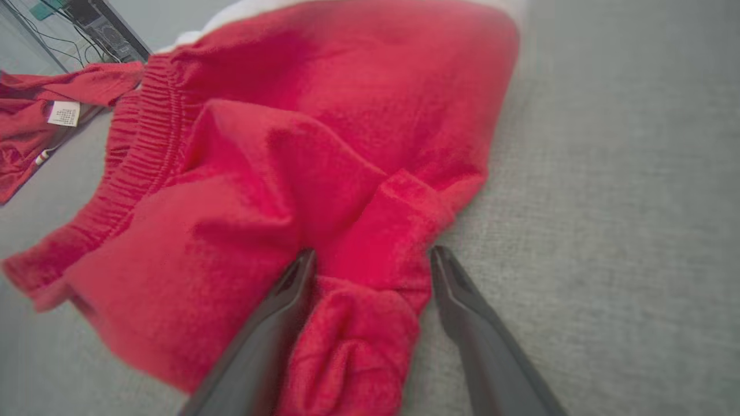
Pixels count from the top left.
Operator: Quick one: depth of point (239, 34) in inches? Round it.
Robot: Approximately 4 inches.
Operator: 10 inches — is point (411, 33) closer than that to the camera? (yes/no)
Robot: Yes.
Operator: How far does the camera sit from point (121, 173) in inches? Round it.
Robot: Estimated at 5 inches.
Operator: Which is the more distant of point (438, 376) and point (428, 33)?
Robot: My answer is point (428, 33).
